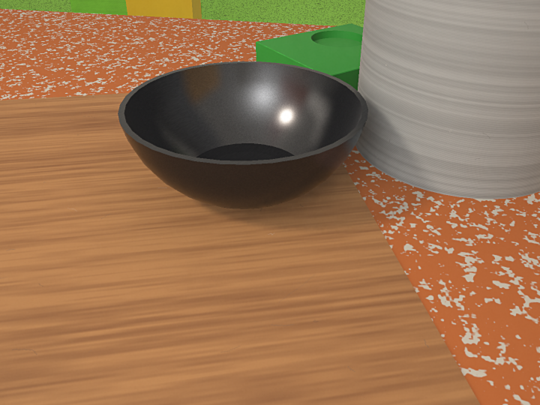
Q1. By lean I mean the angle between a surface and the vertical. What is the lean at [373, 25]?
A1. Approximately 1 deg.

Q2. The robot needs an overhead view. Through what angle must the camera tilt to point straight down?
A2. Approximately 56 deg.

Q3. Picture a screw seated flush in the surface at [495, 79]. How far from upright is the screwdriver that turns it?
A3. Approximately 89 deg.

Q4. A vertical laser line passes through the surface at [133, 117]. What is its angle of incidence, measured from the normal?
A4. Approximately 74 deg.

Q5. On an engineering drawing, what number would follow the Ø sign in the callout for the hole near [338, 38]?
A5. Approximately 5 centimeters.

